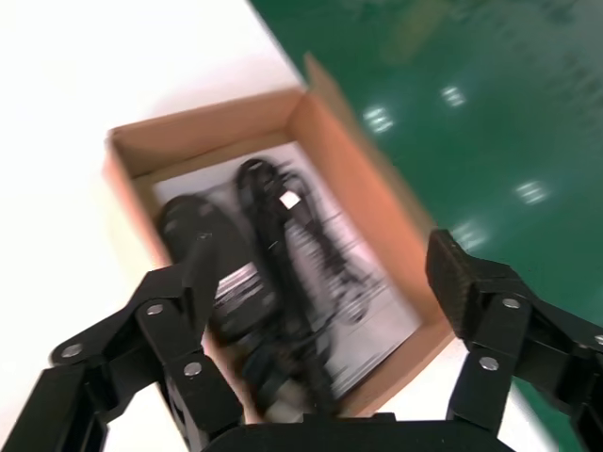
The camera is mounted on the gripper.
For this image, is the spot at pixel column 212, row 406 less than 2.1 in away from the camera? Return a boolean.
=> false
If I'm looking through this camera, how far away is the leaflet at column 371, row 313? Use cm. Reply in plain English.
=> The distance from the camera to the leaflet at column 371, row 313 is 34.3 cm.
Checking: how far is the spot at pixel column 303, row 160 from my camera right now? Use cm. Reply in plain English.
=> The spot at pixel column 303, row 160 lies at roughly 39.1 cm from the camera.
